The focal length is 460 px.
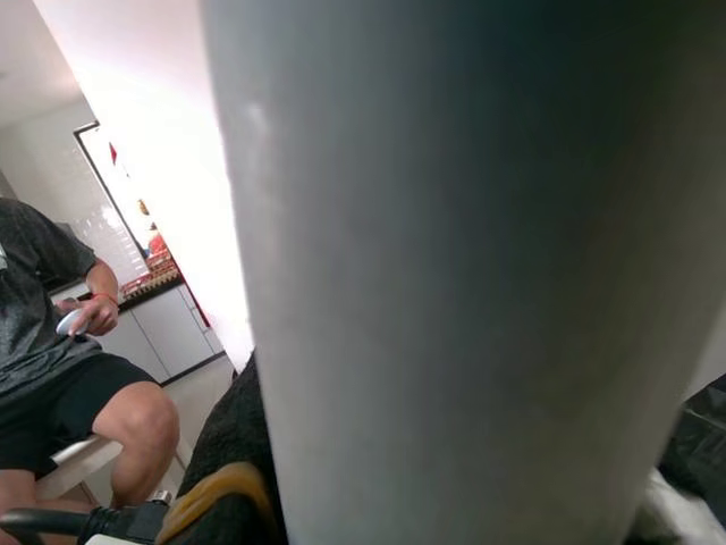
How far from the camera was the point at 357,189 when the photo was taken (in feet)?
0.21

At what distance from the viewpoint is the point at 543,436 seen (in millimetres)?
74

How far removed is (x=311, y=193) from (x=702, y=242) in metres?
0.06

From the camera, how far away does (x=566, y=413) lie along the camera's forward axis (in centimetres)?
7.3

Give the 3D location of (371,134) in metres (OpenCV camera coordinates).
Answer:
(0.001, -0.018, 0.061)

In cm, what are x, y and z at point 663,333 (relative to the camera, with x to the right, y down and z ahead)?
(4.6, 1.0, 6.9)

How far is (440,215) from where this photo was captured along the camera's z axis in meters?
0.06

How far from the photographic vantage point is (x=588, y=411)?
2.89 inches

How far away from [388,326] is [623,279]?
1.32 inches

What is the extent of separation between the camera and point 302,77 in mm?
56

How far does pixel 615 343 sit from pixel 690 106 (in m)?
0.03

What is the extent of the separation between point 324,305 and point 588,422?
0.155 feet

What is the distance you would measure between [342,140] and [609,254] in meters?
0.04

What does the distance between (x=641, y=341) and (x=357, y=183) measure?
0.05 meters

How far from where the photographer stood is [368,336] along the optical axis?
0.07 m

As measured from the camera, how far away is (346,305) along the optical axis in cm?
7.0

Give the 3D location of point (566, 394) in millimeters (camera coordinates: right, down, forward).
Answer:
(32, 20, 71)

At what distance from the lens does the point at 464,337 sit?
66mm
